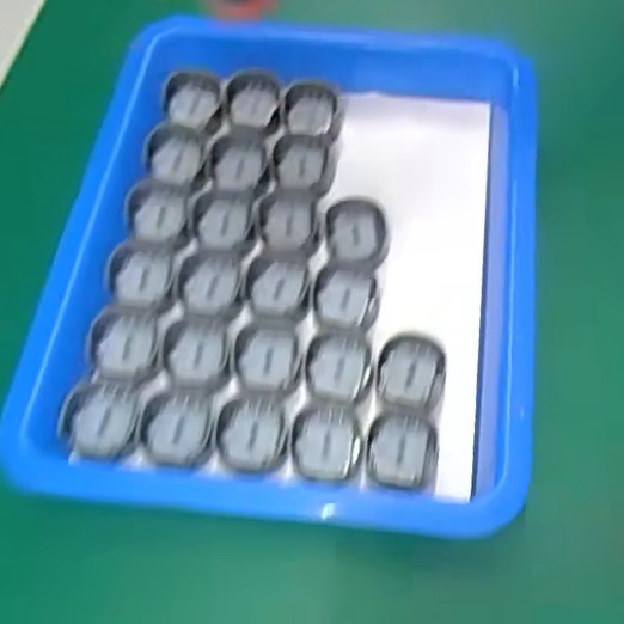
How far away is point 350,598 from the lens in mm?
283

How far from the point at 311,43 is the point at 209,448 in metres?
0.186

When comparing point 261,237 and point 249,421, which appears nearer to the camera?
point 249,421

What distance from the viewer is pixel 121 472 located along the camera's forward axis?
0.795 feet

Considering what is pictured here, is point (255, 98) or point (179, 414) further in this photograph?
point (255, 98)

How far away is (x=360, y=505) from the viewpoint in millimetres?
227

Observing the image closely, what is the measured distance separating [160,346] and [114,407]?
0.093 feet

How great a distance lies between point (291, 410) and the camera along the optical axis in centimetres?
25.7

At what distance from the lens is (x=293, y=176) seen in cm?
31.3

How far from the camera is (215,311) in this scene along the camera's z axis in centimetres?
28.3

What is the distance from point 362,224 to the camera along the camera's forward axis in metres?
0.293

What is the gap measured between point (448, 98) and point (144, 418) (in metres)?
0.195

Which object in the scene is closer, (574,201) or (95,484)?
(95,484)

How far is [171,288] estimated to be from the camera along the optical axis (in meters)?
0.287

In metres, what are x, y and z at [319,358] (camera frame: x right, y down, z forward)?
(0.003, 0.017, 0.267)

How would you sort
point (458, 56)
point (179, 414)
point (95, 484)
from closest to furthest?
point (95, 484) < point (179, 414) < point (458, 56)

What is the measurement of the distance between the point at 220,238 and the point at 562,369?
16.1 cm

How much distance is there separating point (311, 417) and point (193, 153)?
5.25 inches

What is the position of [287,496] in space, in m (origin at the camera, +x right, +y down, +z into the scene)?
(-0.008, 0.060, 0.233)

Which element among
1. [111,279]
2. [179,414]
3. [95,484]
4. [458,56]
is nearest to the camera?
[95,484]

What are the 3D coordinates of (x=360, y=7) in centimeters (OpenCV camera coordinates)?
(2.2, -13.5, 33.3)

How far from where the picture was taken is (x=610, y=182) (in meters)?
0.348

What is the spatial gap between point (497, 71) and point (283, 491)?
0.666ft
